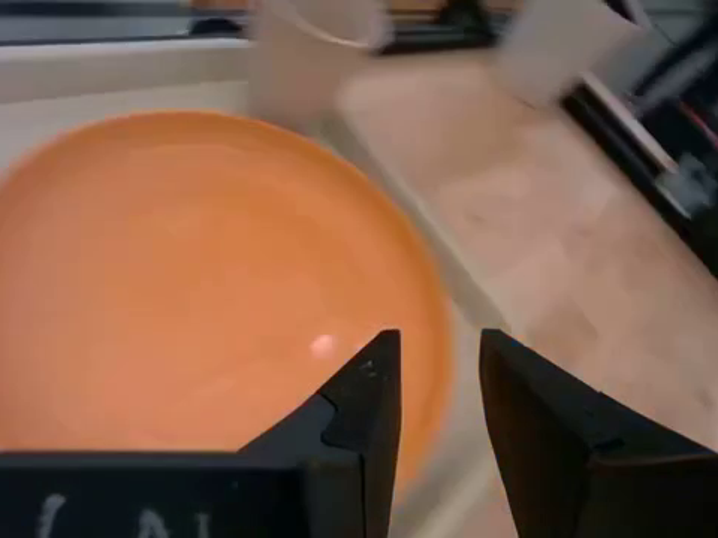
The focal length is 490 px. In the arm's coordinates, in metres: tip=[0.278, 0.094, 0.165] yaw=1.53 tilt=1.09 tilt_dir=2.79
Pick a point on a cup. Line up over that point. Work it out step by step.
Cup: pixel (317, 36)
Going straight down, the gripper lands at: (231, 510)
Gap right in the picture ≈ -0.029 m (measured parallel to the ground, though from here the point appears right of the landing spot)
Gap up in the picture ≈ 0.233 m
Picture right, in the arm's axes = (cos(yaw), sin(yaw)) = (cos(1.53), sin(1.53)) = (0.041, 0.999)
Picture up, in the arm's axes = (-sin(yaw), cos(yaw)) = (-0.999, 0.041)
Move = gap right × picture right + gap up × picture up = -0.029 × (0.041, 0.999) + 0.233 × (-0.999, 0.041) = (-0.234, -0.019) m
Target = tip + move = (0.278, 0.094) + (-0.234, -0.019) = (0.044, 0.075) m
Distance to move = √((-0.234)² + (-0.019)²) = 0.235 m
Already lined up (within 0.02 m)? 0.235 ≥ 0.02, so no
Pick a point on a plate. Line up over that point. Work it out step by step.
Plate: pixel (187, 262)
Going straight down, the gripper lands at: (231, 510)
Gap right in the picture ≈ -0.055 m
Gap up in the picture ≈ 0.129 m
Picture right, in the arm's axes = (cos(yaw), sin(yaw)) = (cos(1.53), sin(1.53)) = (0.041, 0.999)
Picture up, in the arm's axes = (-sin(yaw), cos(yaw)) = (-0.999, 0.041)
Move = gap right × picture right + gap up × picture up = -0.055 × (0.041, 0.999) + 0.129 × (-0.999, 0.041) = (-0.131, -0.050) m
Target = tip + move = (0.278, 0.094) + (-0.131, -0.050) = (0.147, 0.044) m
Distance to move = √((-0.131)² + (-0.050)²) = 0.140 m
Already lined up (within 0.02 m)? 0.140 ≥ 0.02, so no
